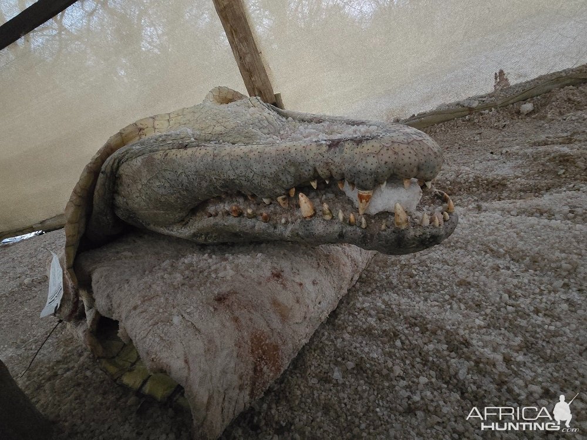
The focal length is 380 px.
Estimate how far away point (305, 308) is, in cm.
62.9
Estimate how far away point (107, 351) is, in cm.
67.7
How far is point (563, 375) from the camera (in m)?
0.487
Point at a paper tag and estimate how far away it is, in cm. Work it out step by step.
Pixel: (54, 288)
Edge pixels: (50, 314), (56, 255)
Size in pixels = √((56 − 50)² + (314 − 255)²) = 59 px
True size ≈ 10.5 cm
Depth = focal length × true size ÷ size in pixels = 380 × 10.5 ÷ 59 = 67.6 cm
